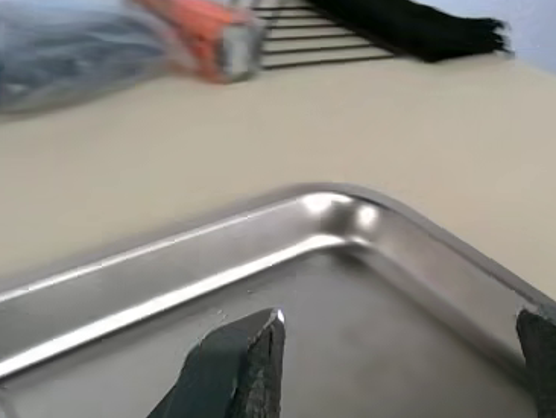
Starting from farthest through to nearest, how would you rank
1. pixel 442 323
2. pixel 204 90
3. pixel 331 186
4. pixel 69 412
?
pixel 204 90 > pixel 331 186 > pixel 442 323 > pixel 69 412

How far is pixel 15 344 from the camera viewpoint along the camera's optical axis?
0.231m

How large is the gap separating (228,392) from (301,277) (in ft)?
0.770

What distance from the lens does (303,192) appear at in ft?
1.040

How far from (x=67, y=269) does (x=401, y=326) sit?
14.8cm

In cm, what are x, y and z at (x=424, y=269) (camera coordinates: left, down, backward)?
(-7.6, 3.1, -30.5)

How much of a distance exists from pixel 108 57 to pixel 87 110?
0.045 metres

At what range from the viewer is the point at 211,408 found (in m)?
0.067

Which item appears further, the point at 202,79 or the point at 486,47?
the point at 486,47

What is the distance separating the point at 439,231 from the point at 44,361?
0.195m

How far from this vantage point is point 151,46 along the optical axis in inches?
19.45

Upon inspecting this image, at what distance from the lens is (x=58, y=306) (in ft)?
0.788

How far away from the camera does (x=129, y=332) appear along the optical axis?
0.256 m

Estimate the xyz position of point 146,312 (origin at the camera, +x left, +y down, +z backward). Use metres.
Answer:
(0.056, 0.044, -0.261)

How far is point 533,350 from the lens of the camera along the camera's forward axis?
0.296 ft

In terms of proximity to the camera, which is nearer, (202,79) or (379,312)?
(379,312)

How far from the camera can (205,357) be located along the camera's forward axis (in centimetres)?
7.6

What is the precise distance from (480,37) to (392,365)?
0.532 m

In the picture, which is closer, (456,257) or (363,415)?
(363,415)

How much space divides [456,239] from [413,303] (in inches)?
1.64

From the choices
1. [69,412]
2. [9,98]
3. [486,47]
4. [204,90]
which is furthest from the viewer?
[486,47]

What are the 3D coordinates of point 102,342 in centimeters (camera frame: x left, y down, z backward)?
(7.1, 5.5, -24.9)

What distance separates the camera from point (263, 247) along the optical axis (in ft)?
0.980
